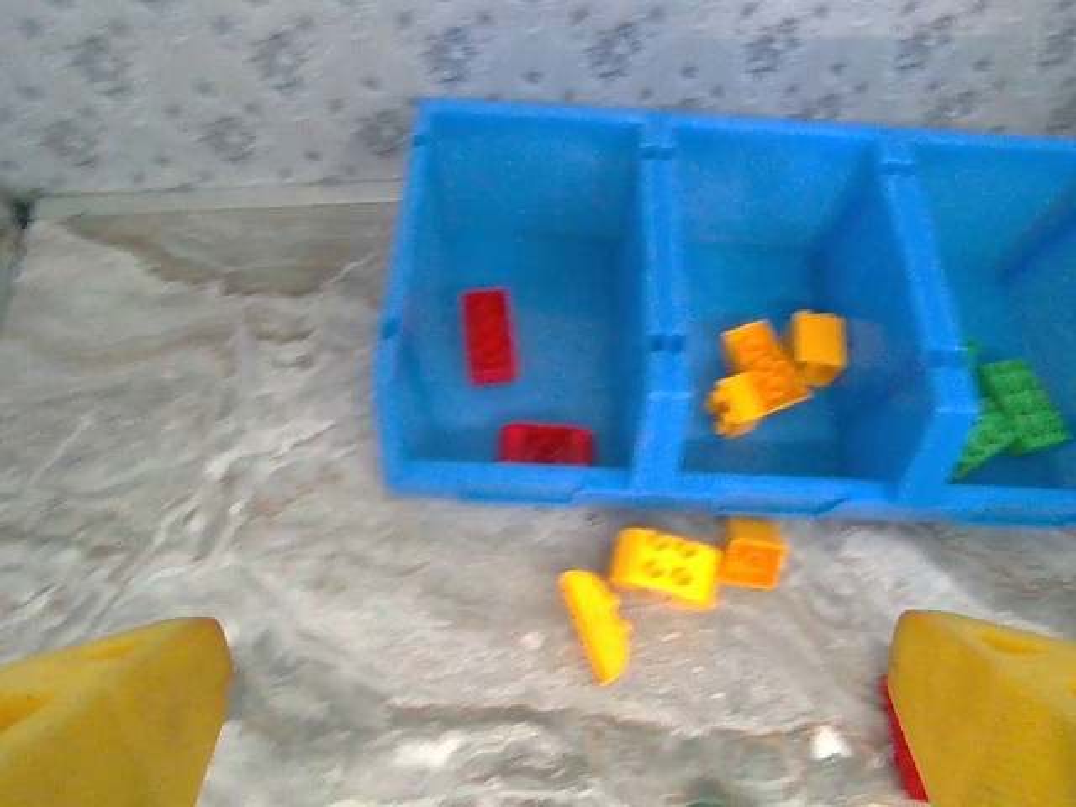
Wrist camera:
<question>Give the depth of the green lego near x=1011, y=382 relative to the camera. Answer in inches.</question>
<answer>17.8</answer>
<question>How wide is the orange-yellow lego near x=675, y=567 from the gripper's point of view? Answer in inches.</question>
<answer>1.3</answer>
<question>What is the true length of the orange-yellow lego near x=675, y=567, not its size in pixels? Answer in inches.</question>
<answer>2.4</answer>
